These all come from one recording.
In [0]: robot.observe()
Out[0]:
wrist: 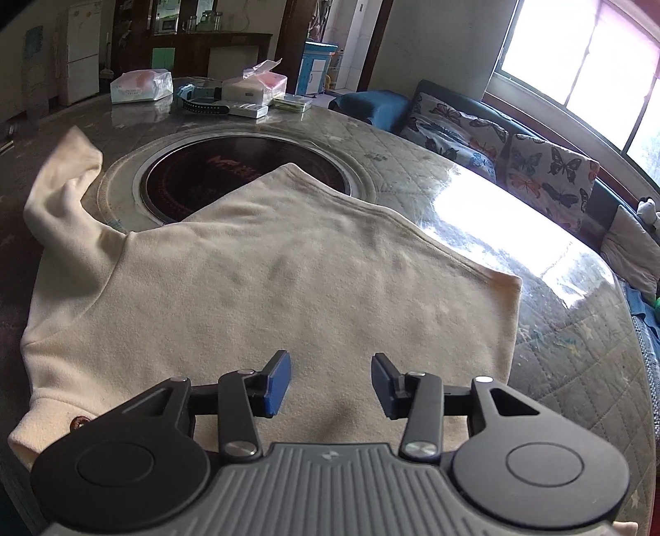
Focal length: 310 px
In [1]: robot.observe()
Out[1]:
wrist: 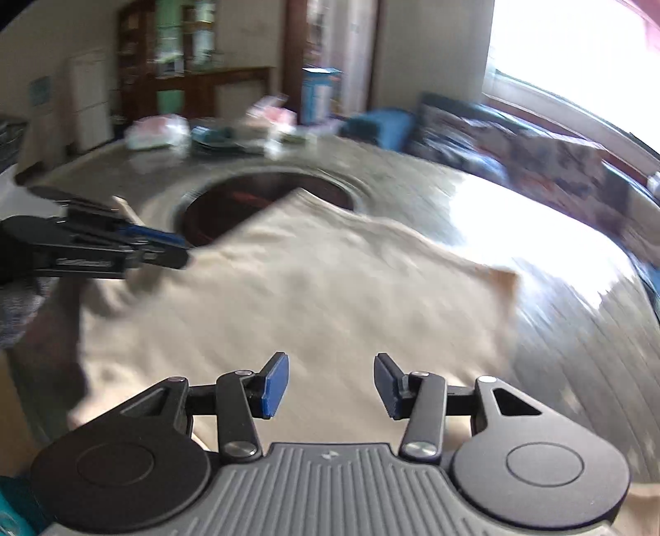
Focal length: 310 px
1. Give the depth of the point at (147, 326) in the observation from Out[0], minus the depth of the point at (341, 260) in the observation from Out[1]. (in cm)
-13.3 centimetres.
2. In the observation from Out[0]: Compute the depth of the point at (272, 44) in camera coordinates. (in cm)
192.0 centimetres.
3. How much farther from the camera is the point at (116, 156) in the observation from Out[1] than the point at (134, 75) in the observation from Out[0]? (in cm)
12.1 centimetres.
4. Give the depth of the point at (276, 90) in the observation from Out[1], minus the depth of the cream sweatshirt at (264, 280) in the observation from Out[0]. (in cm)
203.1 centimetres.
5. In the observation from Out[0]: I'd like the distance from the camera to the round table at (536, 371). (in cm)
21.2 centimetres.
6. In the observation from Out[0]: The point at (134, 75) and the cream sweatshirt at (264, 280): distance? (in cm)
61.3 centimetres.
